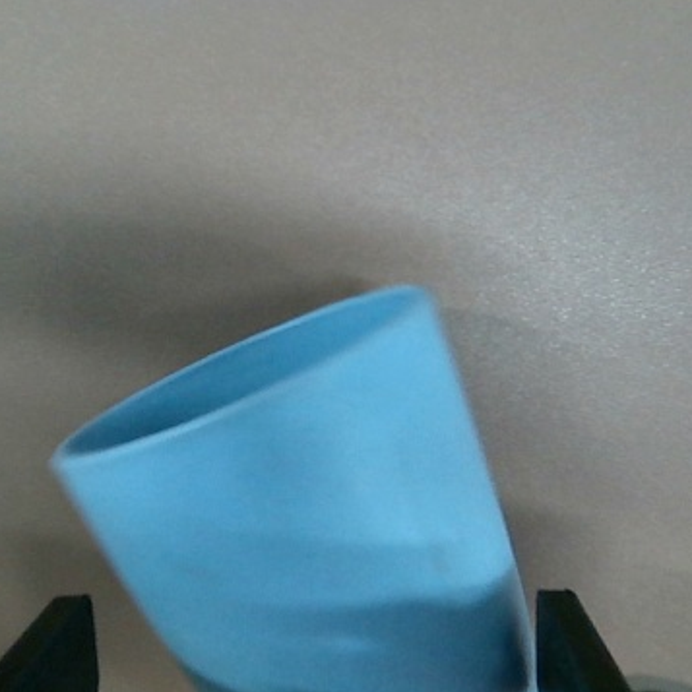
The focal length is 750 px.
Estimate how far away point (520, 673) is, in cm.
14.2
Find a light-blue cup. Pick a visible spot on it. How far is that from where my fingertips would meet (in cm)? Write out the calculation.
Where the fingertips would meet: at (317, 611), depth ≈ 16.4 cm
Light-blue cup: at (291, 504), depth ≈ 11.8 cm
Ahead = object depth - fingertip depth = 11.8 - 16.4 = -4.6 cm
Right of the fingertips ≈ -0.1 cm
Down from the fingertips ≈ -3.4 cm
Distance = √(ahead² + right² + down²) = √((-4.6)² + (-0.1)² + (-3.4)²) = 5.7 cm
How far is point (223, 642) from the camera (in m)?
0.126
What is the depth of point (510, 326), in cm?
18.0
